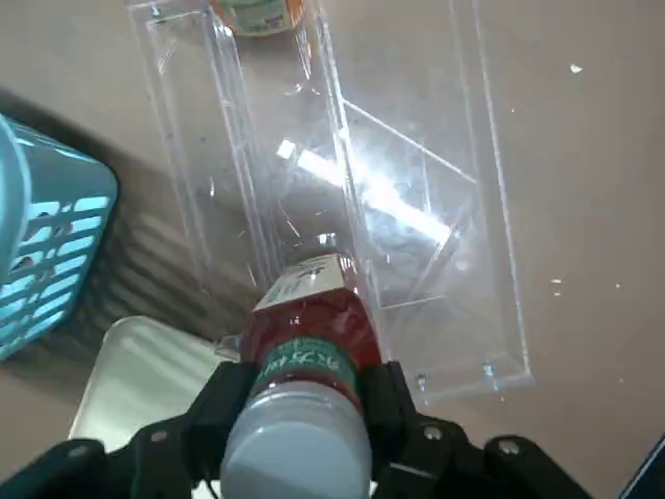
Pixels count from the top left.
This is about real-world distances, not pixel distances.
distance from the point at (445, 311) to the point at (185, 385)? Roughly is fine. 11 inches.
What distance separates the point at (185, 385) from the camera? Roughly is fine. 16 inches.
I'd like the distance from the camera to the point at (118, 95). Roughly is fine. 14 inches.
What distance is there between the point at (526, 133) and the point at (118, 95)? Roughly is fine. 15 inches.
